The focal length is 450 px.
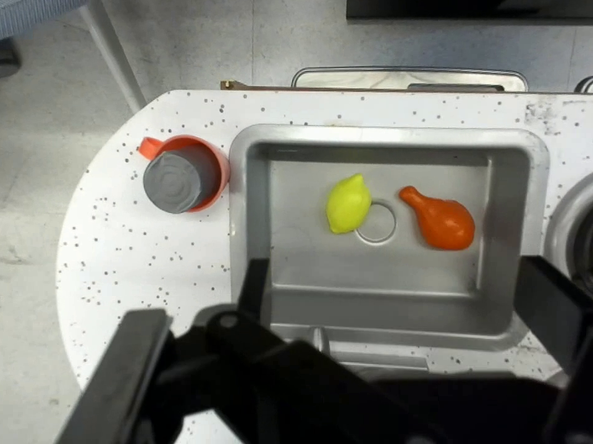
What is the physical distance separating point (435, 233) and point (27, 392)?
3.793 ft

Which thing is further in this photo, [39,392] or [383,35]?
[39,392]

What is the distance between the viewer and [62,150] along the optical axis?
0.99 meters

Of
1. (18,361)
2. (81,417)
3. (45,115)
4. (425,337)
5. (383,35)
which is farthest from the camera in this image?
(18,361)

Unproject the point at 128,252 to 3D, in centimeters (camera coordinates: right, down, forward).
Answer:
(-14.8, 2.7, 40.9)

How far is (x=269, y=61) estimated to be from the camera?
88.9cm

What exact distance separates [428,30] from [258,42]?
0.33 meters

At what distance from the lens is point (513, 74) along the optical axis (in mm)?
442

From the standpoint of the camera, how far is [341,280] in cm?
44.7

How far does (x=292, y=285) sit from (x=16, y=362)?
99.1cm

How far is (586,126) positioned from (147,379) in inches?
13.85

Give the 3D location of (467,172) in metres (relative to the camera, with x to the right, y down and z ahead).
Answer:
(0.154, -0.044, 0.400)

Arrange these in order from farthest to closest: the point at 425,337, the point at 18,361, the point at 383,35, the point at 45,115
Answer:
1. the point at 18,361
2. the point at 45,115
3. the point at 383,35
4. the point at 425,337

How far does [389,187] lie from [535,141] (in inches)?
5.19

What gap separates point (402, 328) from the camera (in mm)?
381

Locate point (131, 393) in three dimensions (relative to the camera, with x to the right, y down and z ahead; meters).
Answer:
(-0.030, 0.032, 0.086)

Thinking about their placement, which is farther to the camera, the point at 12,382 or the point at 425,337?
the point at 12,382

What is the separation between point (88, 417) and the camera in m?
0.08

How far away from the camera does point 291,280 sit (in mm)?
460

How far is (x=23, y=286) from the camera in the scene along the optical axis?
1.08 metres

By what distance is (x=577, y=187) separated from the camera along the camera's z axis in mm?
330

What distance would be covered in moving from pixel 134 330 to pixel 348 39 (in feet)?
2.80

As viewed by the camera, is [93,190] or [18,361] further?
[18,361]
